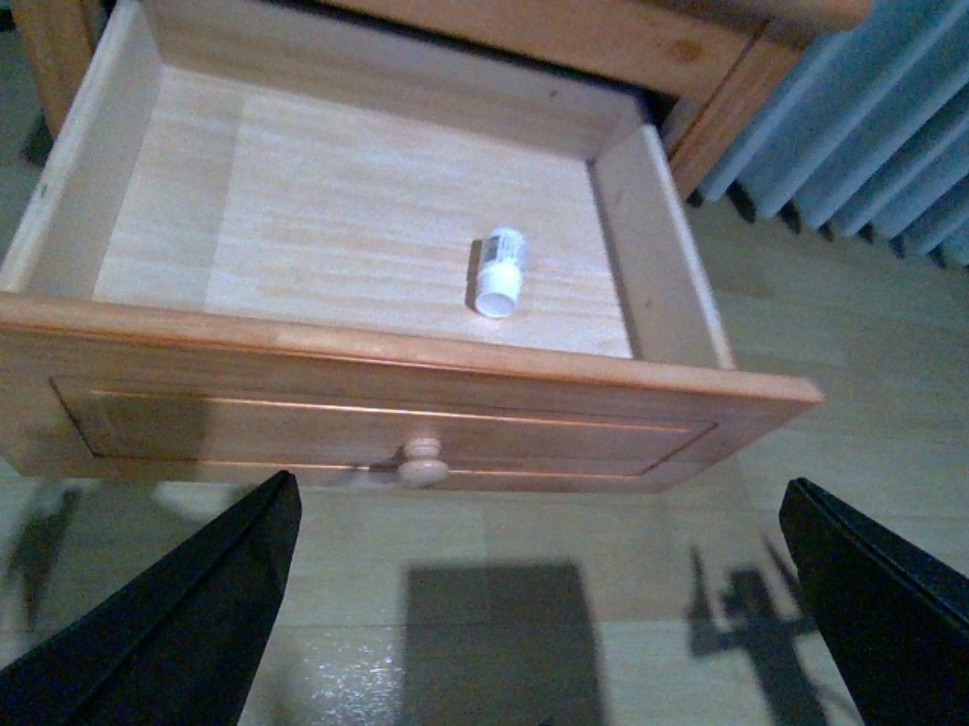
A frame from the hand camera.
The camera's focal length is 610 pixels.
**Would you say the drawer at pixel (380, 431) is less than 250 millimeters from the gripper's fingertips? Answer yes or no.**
yes

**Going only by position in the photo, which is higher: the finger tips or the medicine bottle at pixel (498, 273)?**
the medicine bottle at pixel (498, 273)

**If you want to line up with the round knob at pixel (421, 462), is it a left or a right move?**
left

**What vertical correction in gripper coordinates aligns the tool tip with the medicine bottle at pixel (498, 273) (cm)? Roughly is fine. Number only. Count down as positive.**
7

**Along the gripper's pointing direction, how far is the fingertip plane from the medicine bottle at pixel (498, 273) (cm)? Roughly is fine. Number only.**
30

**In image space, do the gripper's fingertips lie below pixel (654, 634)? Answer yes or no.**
no

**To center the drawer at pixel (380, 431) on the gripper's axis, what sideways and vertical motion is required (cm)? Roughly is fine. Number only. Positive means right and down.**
[-6, 10]

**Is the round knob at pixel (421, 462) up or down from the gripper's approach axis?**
down

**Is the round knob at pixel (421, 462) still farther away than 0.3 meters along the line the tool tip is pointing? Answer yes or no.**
no

